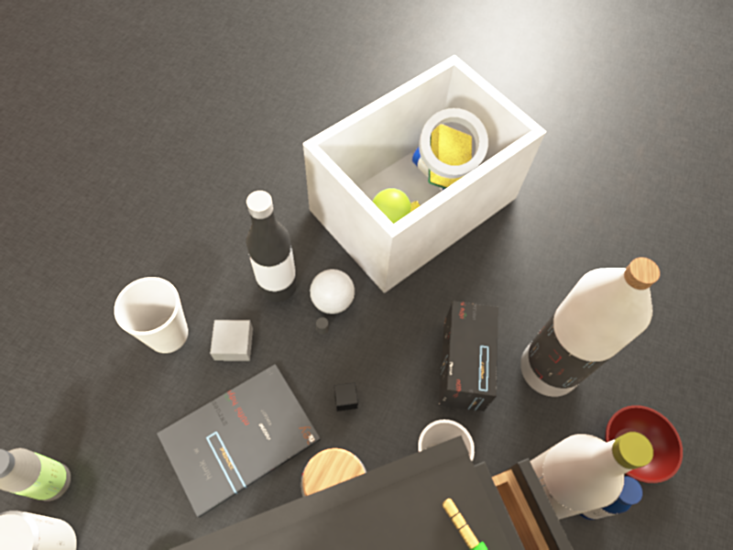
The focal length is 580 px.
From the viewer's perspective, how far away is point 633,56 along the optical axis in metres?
1.189

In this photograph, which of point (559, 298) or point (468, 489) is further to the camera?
point (559, 298)

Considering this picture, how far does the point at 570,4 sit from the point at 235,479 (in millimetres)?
1167

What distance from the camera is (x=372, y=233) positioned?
32.18 inches

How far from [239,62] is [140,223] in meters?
0.398

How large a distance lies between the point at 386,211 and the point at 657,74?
699 millimetres

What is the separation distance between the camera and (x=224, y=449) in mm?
786

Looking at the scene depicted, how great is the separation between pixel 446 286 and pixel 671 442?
38.4cm

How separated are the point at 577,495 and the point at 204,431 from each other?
483mm

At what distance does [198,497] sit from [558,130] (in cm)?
87.4

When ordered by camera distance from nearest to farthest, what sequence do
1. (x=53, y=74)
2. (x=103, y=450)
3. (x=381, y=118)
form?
(x=103, y=450) → (x=381, y=118) → (x=53, y=74)

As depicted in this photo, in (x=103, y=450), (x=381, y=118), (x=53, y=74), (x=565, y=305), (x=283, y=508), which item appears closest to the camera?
(x=283, y=508)

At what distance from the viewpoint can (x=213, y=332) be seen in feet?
2.882

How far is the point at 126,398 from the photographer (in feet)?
2.715

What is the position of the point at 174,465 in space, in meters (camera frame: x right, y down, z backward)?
(-0.257, 0.254, -0.774)

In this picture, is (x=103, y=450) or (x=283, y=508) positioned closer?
(x=283, y=508)

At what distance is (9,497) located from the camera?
0.762 meters

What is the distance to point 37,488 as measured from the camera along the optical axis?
0.703 metres

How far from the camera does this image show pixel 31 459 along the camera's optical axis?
0.686 metres

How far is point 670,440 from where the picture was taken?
802mm

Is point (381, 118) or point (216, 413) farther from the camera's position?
point (381, 118)

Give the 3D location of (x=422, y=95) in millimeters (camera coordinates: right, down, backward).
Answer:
(91, -288, -931)

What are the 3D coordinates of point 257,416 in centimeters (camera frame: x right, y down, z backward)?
(-15.2, 19.8, -80.8)
